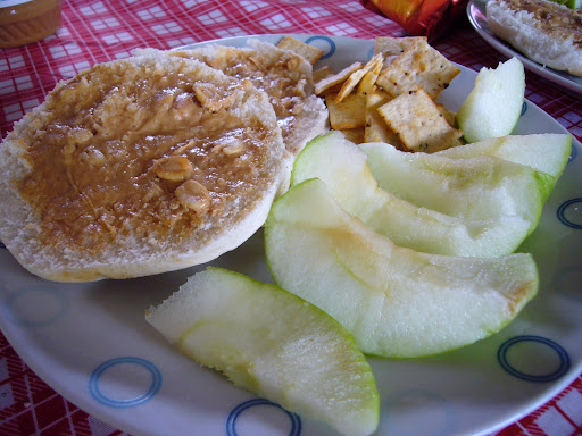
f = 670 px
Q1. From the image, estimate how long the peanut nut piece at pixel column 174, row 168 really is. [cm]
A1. 1.1

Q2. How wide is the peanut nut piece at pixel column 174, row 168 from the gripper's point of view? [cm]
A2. 0.7

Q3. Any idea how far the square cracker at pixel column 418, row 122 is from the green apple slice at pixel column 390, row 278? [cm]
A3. 7.5

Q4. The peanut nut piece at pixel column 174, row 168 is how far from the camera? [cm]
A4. 19.3

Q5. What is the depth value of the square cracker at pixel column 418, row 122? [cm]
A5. 22.7

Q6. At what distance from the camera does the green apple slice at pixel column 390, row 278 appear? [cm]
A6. 17.2

